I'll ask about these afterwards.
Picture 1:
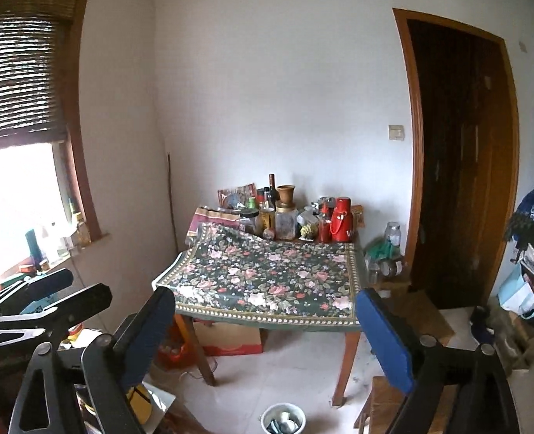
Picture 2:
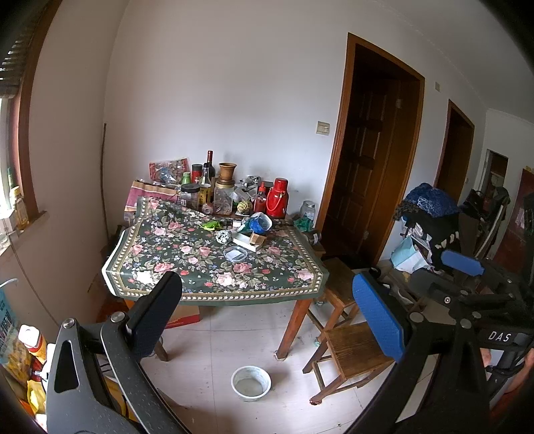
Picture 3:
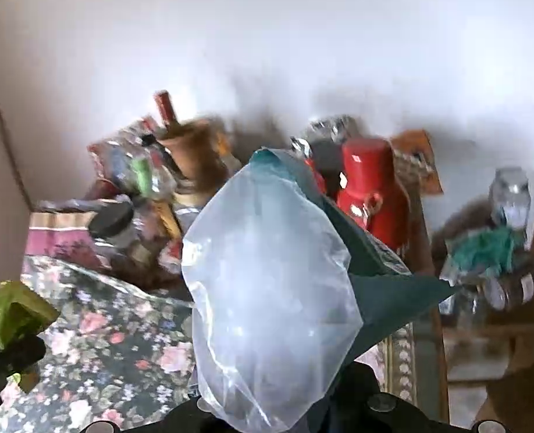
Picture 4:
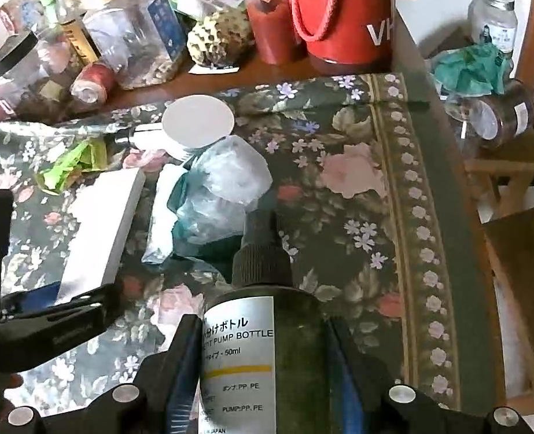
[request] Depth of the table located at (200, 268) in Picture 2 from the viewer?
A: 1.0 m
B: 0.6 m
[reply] B: 0.6 m
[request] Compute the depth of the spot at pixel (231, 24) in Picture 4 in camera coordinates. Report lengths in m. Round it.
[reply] 0.4 m
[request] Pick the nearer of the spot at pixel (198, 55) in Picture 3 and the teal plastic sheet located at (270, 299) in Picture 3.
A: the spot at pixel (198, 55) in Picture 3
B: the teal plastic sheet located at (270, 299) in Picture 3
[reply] B: the teal plastic sheet located at (270, 299) in Picture 3
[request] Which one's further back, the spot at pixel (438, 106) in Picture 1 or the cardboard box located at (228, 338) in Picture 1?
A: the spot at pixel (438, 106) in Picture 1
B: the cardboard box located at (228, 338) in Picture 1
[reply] A: the spot at pixel (438, 106) in Picture 1
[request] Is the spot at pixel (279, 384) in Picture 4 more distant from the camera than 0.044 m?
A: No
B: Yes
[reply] B: Yes
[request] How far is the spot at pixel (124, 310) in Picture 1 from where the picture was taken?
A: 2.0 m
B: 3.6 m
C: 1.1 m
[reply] C: 1.1 m
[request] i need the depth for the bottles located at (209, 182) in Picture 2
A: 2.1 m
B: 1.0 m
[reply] B: 1.0 m
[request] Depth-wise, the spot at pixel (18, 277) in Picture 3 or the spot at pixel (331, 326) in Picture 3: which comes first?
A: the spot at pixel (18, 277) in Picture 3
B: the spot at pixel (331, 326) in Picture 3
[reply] B: the spot at pixel (331, 326) in Picture 3
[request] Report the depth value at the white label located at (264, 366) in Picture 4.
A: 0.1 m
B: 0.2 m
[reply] A: 0.1 m
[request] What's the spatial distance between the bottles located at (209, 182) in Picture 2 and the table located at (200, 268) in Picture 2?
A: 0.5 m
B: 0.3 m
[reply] A: 0.5 m
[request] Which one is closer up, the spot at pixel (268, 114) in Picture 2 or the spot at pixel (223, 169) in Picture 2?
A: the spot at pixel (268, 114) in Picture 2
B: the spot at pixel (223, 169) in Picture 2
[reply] B: the spot at pixel (223, 169) in Picture 2
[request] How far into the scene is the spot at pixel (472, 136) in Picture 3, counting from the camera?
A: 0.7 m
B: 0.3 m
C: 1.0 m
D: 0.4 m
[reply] A: 0.7 m
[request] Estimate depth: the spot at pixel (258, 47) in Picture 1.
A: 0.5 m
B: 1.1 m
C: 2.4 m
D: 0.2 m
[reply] B: 1.1 m
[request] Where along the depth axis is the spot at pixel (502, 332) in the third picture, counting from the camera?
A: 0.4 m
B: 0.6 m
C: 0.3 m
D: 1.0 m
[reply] B: 0.6 m
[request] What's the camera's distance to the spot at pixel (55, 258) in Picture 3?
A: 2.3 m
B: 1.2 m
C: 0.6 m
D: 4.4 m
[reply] C: 0.6 m
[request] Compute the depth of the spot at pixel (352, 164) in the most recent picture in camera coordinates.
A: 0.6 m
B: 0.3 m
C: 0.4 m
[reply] B: 0.3 m
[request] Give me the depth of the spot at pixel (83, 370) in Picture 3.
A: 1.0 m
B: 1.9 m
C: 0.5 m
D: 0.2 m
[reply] C: 0.5 m
